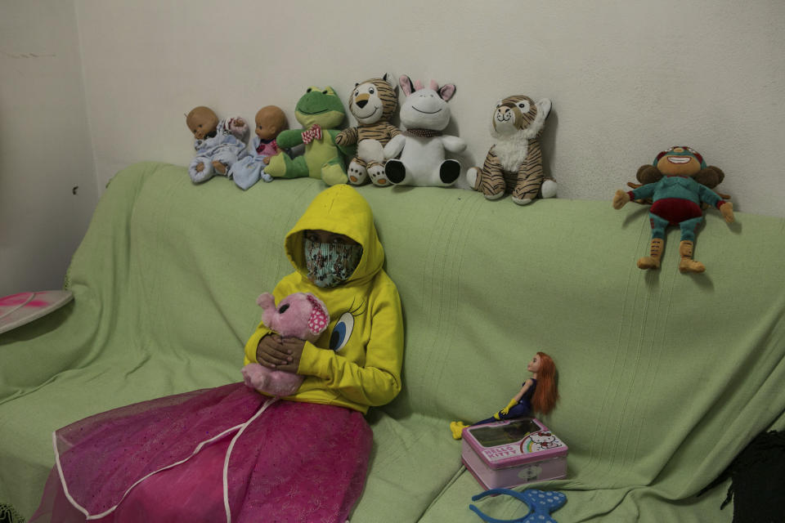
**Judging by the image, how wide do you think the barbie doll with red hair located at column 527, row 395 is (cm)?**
~6.6 centimeters.

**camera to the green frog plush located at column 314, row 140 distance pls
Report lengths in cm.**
~169.0 centimeters.

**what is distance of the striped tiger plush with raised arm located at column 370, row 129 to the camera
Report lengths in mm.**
~1611 millimeters.

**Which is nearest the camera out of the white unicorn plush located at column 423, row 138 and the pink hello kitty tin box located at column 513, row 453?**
The pink hello kitty tin box.

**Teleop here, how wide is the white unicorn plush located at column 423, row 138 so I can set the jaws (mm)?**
~162 millimeters.

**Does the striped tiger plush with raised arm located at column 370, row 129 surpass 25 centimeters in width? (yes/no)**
No.

